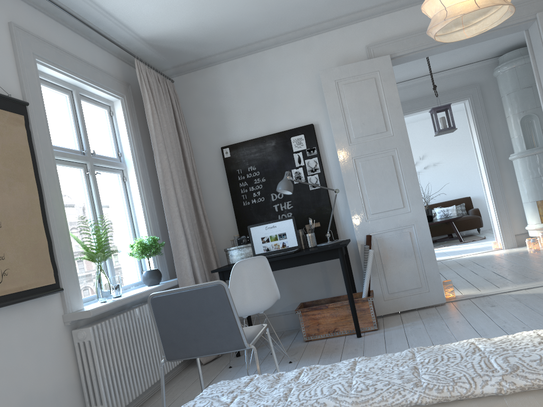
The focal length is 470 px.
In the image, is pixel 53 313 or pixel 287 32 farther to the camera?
pixel 287 32

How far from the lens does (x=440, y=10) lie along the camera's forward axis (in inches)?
70.5

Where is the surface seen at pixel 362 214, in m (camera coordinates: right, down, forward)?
(0.83, 0.02, 4.31)

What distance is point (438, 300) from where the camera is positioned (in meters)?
4.25

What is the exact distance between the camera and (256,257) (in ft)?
11.0

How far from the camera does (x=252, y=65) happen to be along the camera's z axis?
15.4ft

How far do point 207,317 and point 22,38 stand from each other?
6.83 ft

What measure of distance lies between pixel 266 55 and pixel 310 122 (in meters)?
0.81

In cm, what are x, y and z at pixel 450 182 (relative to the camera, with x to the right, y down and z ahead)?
(416, -70, 1093)

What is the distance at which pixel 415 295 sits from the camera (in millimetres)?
4260

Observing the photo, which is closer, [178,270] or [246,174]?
[178,270]

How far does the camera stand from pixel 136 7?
11.5 ft

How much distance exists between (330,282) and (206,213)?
4.56 feet

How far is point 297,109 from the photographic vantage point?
4600mm

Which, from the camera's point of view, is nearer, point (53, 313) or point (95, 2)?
point (53, 313)

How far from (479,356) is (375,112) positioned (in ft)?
11.8

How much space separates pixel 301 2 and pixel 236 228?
7.12 ft

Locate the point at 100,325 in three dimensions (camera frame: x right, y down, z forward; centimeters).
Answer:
(-103, 68, 282)

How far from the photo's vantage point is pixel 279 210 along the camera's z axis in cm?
458

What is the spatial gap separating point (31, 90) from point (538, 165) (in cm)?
617

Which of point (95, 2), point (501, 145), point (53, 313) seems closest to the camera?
point (53, 313)

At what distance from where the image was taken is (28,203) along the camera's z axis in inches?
103

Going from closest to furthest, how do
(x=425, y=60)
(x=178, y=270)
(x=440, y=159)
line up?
(x=178, y=270) → (x=425, y=60) → (x=440, y=159)
